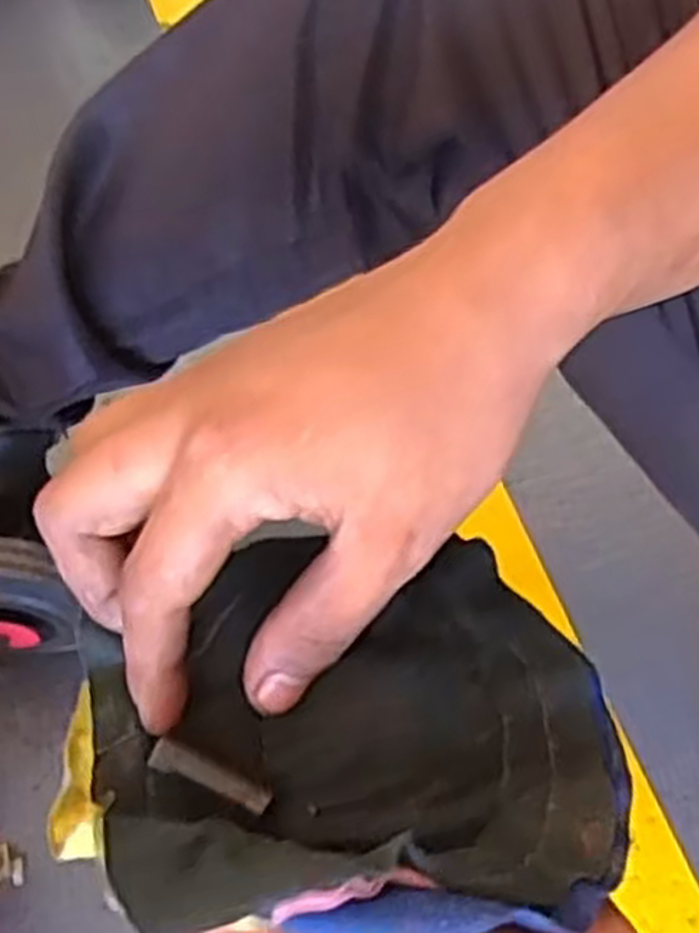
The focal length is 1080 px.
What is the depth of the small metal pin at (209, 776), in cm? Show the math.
Opposite edges: (152, 748), (271, 802)
True size ≈ 3.6 cm
Apparent size = sqrt((271 - 152)^2 + (802 - 748)^2) = 131 px
Distance = focal length * true size / apparent size = 1080 * 3.6 / 131 = 29.7 cm
